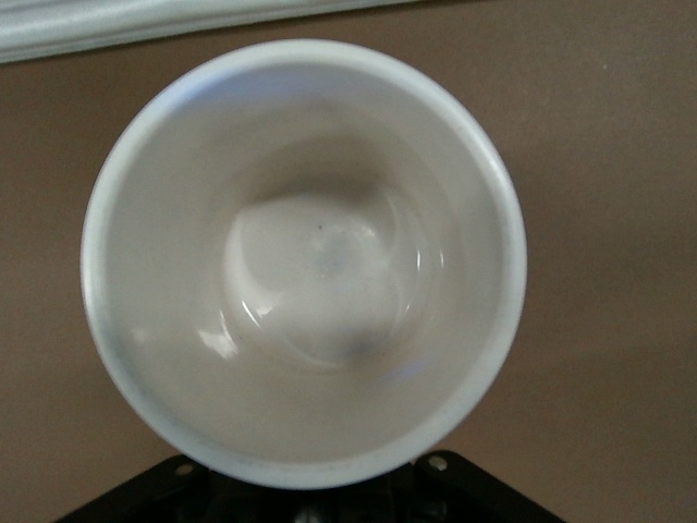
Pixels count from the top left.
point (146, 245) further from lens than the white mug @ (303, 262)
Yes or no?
no
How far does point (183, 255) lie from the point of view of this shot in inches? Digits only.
5.0
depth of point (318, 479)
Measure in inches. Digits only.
3.3
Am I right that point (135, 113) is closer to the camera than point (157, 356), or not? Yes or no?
no
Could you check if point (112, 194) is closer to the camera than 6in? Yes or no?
yes
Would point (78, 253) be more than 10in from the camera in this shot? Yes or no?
no
